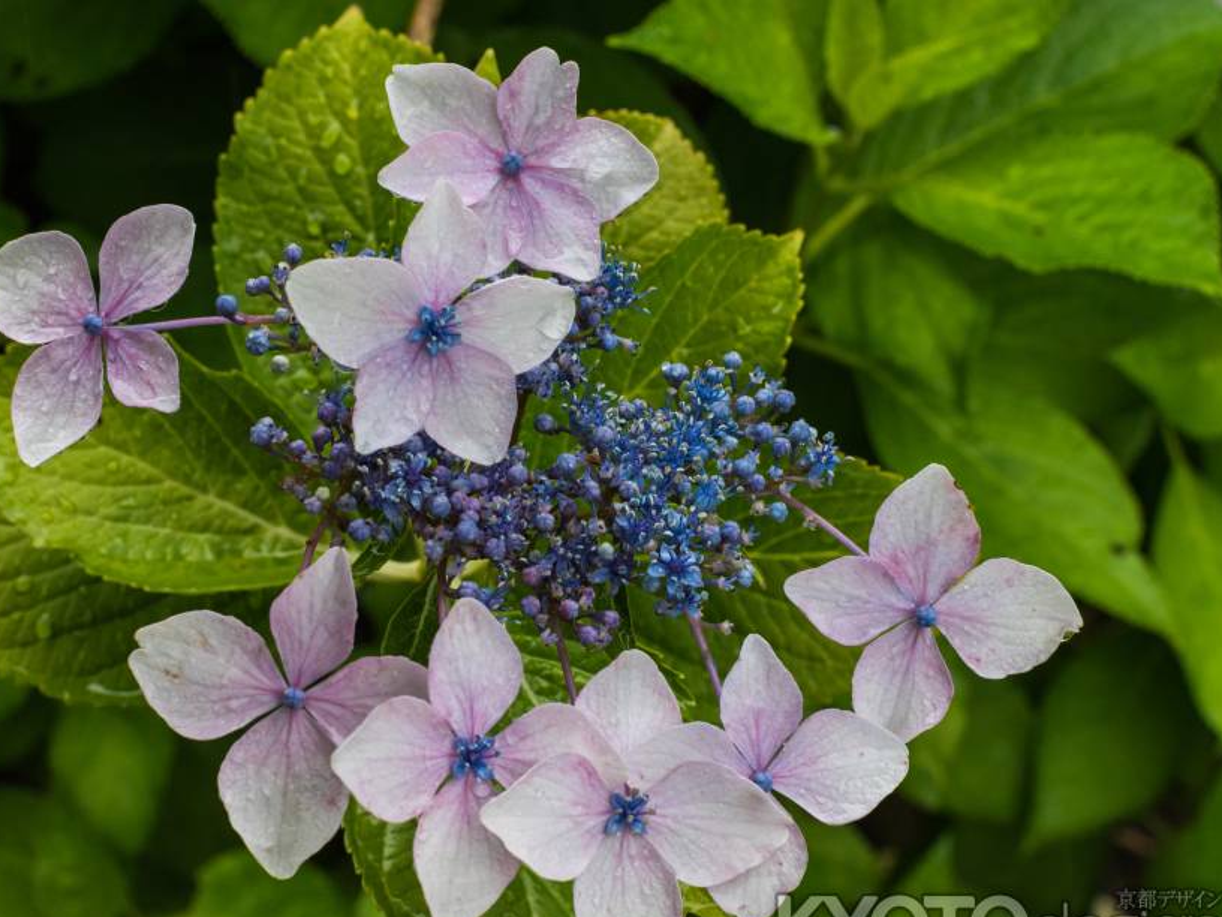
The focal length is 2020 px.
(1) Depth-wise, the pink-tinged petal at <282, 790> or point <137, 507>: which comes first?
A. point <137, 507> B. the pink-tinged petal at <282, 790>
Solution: B.
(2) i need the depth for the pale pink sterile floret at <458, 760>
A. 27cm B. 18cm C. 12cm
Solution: A.
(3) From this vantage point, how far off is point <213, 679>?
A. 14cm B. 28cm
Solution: B.
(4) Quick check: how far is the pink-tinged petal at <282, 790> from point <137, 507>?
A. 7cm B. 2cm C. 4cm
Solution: A.
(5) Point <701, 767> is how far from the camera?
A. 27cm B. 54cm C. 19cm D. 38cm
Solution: A.
